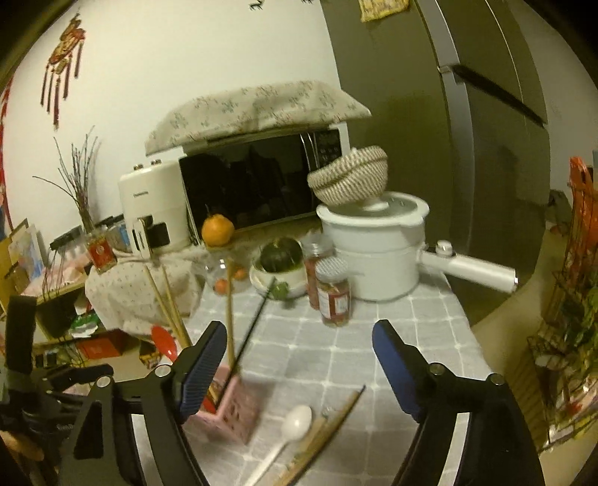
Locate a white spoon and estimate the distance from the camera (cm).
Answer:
(288, 434), 23.3 cm

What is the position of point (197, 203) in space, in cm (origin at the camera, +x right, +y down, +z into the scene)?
(-27.0, -15.6, 54.5)

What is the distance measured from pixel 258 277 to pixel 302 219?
0.841 feet

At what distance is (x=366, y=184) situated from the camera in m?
0.391

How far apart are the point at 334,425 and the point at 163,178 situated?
71.2 cm

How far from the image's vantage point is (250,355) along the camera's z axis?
374 mm

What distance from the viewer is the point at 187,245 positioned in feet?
2.201

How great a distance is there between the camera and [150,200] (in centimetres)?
55.3

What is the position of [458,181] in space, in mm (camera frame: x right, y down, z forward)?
(367, -189, 420)

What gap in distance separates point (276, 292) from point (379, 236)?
21.5cm

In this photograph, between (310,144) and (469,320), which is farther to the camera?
(469,320)

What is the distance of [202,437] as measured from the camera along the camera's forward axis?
0.231m

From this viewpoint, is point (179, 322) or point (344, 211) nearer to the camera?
point (179, 322)

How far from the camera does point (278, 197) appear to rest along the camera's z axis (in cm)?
60.0

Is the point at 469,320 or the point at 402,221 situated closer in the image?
the point at 402,221

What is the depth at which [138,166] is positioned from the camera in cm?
55.5

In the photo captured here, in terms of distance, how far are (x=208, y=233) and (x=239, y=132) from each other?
10.29 inches

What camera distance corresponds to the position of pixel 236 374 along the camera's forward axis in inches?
9.06
